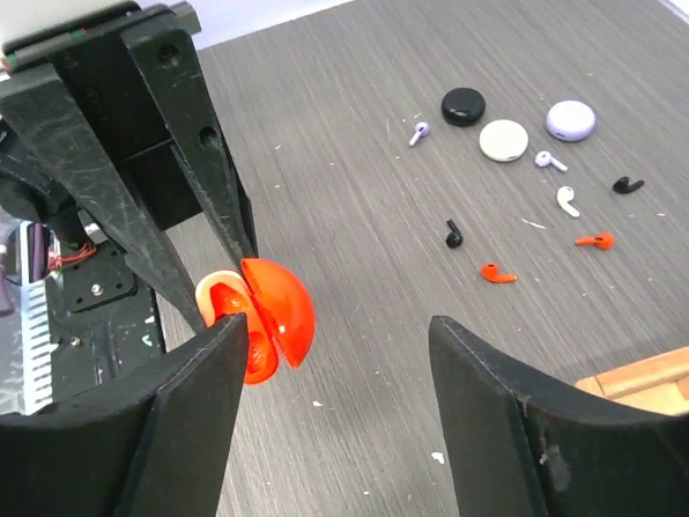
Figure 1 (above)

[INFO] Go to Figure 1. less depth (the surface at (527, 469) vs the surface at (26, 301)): surface at (527, 469)
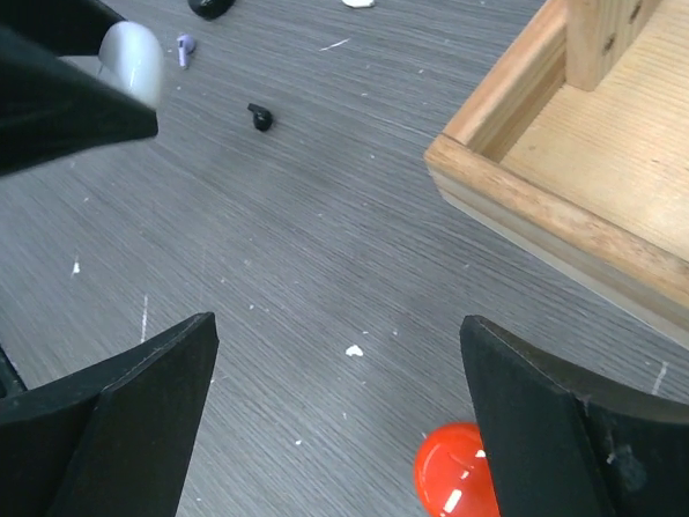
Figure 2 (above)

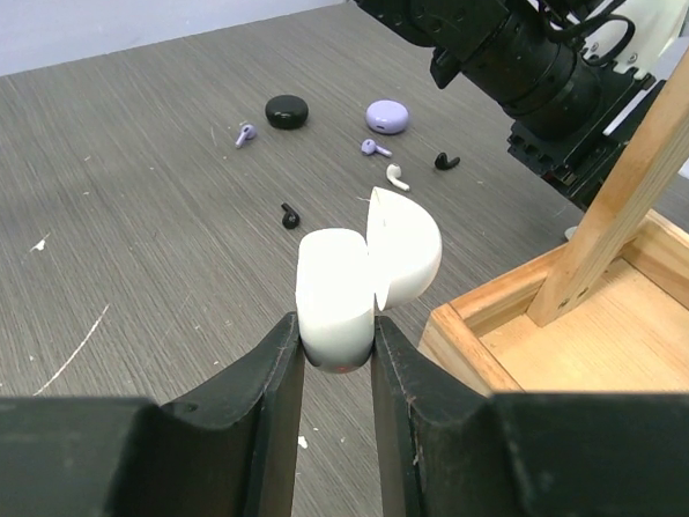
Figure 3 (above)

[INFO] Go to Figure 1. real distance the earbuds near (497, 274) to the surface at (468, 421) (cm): 33.9
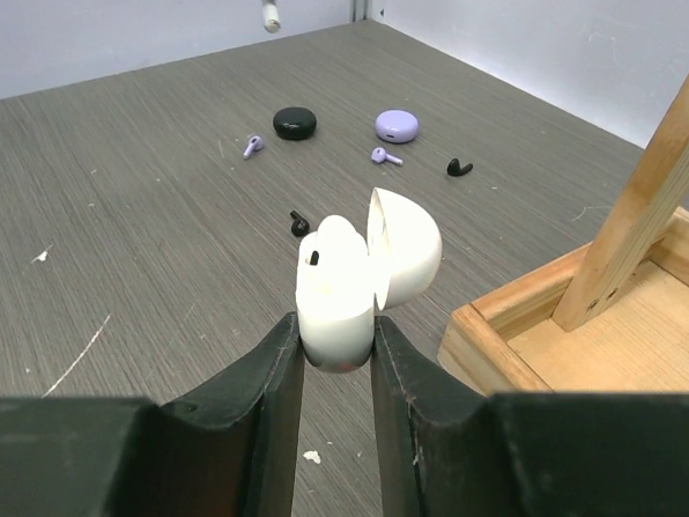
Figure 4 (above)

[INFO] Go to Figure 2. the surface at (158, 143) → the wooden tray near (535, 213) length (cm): 33.5
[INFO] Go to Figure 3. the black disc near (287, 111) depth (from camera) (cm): 50.4
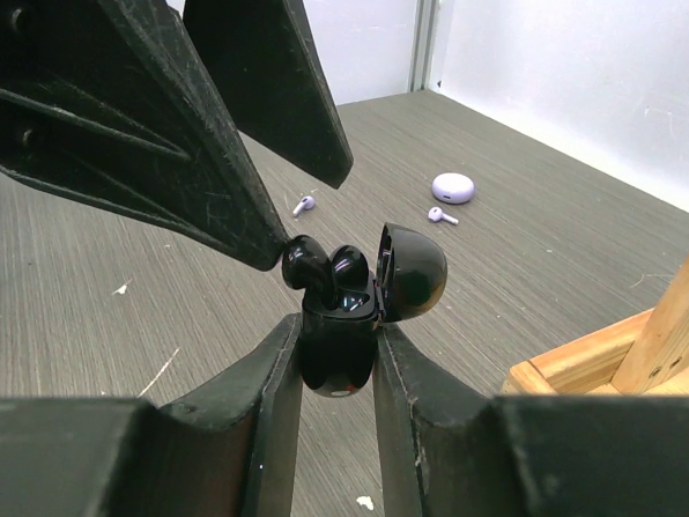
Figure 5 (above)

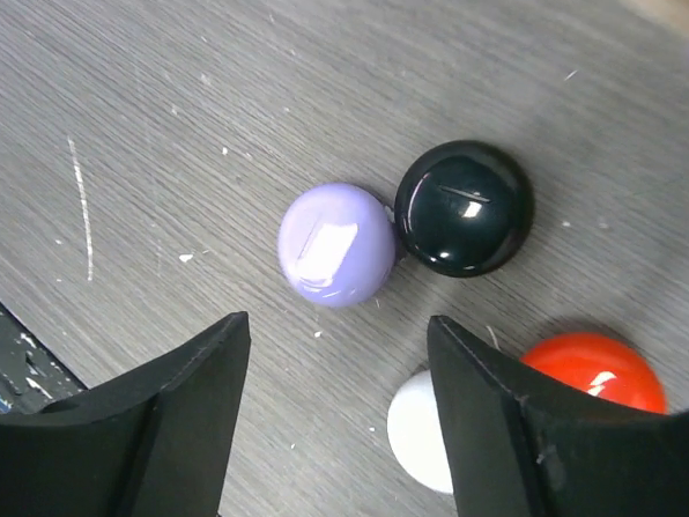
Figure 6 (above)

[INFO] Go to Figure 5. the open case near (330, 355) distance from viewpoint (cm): 11.3
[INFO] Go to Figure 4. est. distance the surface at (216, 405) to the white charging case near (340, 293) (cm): 4.8
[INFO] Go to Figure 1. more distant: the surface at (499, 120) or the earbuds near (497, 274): surface at (499, 120)
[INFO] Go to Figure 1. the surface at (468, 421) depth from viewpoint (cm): 10.3
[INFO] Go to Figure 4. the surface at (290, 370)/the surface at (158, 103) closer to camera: surface at (290, 370)
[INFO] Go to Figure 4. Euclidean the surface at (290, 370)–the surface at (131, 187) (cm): 39.3
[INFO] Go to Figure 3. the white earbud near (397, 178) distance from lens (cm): 46.7
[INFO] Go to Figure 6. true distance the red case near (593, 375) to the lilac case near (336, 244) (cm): 9.8
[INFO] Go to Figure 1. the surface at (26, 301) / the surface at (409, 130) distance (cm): 44.2
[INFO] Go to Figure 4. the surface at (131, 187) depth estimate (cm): 43.6
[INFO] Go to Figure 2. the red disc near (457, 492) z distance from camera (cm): 20.4
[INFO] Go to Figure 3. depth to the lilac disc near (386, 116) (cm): 51.0
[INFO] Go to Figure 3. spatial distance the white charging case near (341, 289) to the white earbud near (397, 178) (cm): 36.6
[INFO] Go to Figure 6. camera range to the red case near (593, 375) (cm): 14.6
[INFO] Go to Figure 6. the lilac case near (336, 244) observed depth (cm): 17.2
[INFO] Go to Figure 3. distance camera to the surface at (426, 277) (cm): 11.9
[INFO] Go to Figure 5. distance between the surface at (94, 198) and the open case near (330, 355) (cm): 7.5
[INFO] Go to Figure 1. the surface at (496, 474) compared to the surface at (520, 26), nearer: surface at (496, 474)
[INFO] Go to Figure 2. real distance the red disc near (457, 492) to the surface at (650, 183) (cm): 18.0
